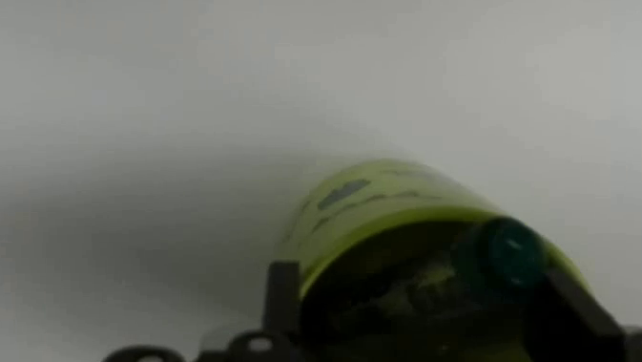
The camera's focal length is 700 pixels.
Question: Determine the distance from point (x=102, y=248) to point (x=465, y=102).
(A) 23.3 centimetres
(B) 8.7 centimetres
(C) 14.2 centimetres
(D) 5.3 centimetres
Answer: C

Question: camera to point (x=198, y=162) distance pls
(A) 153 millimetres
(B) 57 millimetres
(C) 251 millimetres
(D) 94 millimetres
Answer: C

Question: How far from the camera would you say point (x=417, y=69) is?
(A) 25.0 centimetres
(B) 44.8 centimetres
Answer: A

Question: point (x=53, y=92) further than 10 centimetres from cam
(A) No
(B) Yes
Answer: B

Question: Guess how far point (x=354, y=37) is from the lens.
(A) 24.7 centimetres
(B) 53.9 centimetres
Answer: A

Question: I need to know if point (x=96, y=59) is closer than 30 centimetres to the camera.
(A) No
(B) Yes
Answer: B

